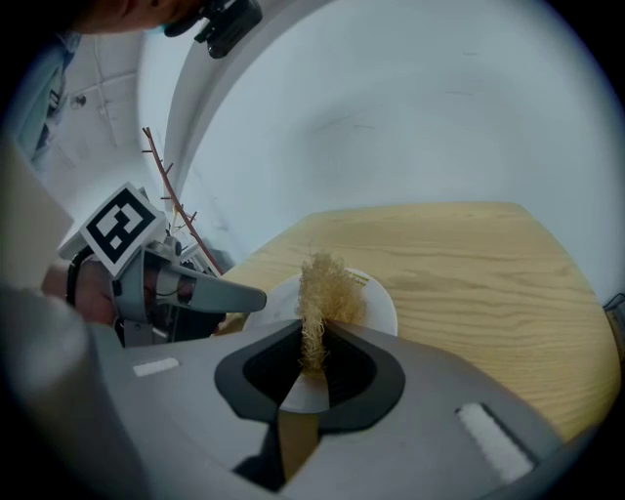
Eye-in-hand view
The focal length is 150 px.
Given the spot at 336,156 and the scrubber located at 327,288, return the one closer to the camera.
The scrubber located at 327,288.
Estimate the distance from the camera to the spot at 406,254.
17.7 centimetres.
What's the depth to the spot at 237,185?
63.7 centimetres.
Report the depth value at the spot at 196,194.
98.9 centimetres.
Compute the depth of the spot at 343,277 in camera coordinates.
11.4 centimetres.
Quick check: how far is the spot at 237,185 from the scrubber located at 327,288?
73.6 centimetres.
